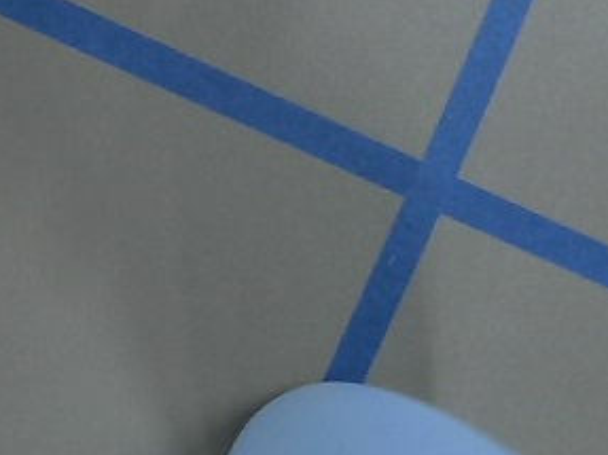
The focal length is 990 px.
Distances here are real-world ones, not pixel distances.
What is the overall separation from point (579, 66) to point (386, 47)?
0.049 metres

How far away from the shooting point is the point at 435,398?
25.8 cm

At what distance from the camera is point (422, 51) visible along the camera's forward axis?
0.247 m

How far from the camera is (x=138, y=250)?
0.239 meters

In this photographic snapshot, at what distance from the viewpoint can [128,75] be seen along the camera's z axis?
234 millimetres

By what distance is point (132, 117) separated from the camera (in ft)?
0.772

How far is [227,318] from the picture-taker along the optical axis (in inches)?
9.65

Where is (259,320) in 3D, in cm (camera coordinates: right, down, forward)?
(-1.1, 2.3, 24.7)

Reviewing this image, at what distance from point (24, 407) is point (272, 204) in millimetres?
79

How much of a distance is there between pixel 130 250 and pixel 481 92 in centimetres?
9.6

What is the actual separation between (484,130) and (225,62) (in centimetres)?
6.7

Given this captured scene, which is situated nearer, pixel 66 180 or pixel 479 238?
pixel 66 180

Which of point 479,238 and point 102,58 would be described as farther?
point 479,238

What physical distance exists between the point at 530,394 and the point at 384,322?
4.3 centimetres

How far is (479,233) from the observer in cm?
25.5

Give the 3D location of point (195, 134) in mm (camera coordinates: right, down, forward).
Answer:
(-26, -23, 239)

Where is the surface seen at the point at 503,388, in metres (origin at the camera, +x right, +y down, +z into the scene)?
(0.050, 0.041, 0.261)

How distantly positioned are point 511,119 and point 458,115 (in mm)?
14

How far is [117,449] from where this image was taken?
9.59 inches

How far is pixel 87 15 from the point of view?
23.1cm
